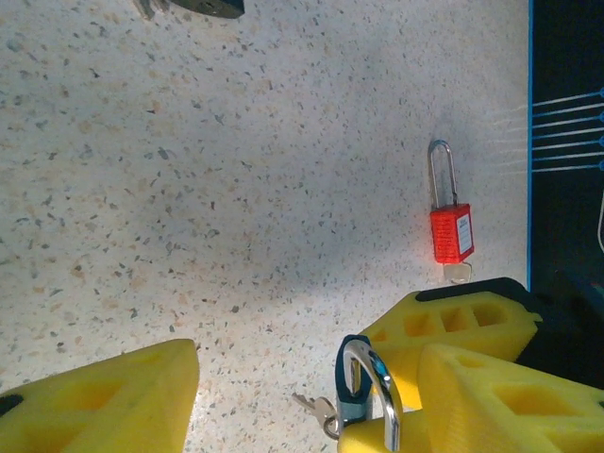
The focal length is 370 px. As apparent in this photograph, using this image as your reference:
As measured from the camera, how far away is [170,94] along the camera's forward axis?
14.4 centimetres

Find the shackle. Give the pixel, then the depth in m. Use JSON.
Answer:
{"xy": [378, 381], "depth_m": 0.090}

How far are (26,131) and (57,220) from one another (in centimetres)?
2.8

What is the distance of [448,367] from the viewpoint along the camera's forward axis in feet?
0.247

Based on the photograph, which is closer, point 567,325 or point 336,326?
point 567,325

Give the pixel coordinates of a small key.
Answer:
(315, 408)

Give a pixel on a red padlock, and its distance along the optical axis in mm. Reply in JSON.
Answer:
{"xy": [450, 231], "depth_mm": 304}

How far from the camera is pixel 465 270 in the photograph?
1.055ft

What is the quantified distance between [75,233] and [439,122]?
0.981 feet

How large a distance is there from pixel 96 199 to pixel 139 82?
4.6 centimetres

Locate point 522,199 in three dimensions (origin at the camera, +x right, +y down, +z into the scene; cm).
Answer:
(32.2, -3.9, 53.3)

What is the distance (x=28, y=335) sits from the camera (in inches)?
4.38

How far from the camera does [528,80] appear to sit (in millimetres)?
554

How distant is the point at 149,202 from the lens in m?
0.138

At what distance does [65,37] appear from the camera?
4.64 inches

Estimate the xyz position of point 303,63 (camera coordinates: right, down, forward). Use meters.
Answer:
(0.001, -0.088, 0.198)

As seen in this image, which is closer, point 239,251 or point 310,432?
point 239,251

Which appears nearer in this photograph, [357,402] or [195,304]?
[357,402]

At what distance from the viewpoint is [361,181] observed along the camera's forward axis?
23.8cm

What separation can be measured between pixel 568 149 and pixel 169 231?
0.655 metres
